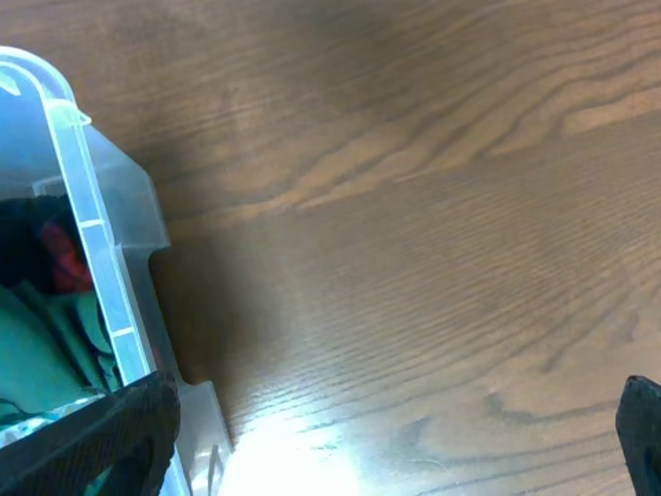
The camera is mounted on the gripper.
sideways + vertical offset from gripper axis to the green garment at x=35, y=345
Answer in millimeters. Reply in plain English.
The gripper should go 152 millimetres left and 43 millimetres down.
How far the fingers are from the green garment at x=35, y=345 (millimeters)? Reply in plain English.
About 177 millimetres.
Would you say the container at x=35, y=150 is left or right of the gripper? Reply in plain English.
Left, I think.
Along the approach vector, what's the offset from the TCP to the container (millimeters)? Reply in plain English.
That'd be 188 millimetres.
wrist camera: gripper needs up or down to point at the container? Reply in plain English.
Nudge it up.
